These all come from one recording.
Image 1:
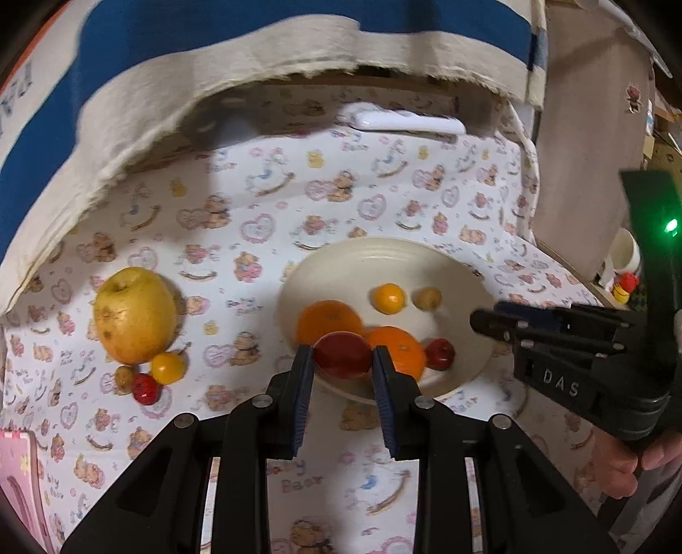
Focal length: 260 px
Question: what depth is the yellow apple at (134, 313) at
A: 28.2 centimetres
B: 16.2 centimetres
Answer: B

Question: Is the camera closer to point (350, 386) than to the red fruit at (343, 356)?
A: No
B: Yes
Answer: A

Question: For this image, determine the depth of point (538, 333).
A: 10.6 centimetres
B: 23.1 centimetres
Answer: A

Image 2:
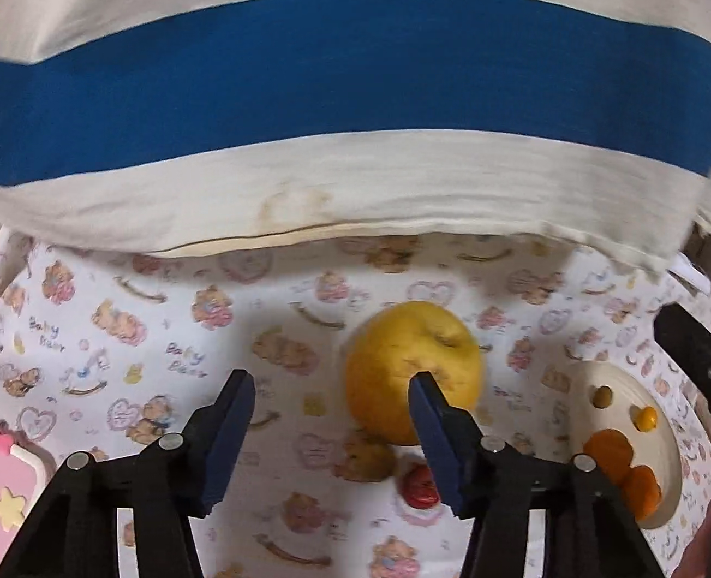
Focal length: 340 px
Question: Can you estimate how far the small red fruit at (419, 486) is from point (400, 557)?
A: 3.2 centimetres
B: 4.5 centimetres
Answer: B

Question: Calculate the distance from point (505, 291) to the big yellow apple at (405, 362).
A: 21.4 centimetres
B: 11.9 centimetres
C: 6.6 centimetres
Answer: B

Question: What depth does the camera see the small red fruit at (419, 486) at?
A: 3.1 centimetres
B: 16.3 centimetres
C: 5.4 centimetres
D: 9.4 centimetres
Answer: B

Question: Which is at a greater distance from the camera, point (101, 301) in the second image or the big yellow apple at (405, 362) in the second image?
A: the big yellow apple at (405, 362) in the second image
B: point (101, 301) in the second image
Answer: B

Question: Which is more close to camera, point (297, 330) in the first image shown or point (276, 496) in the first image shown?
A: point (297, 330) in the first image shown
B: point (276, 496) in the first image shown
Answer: B

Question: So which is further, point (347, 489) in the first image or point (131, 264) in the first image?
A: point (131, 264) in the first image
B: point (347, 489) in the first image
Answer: A

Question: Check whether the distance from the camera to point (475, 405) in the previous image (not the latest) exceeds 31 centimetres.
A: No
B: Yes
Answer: A

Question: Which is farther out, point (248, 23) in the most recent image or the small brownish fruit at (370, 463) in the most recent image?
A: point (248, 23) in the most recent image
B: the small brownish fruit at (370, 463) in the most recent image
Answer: B

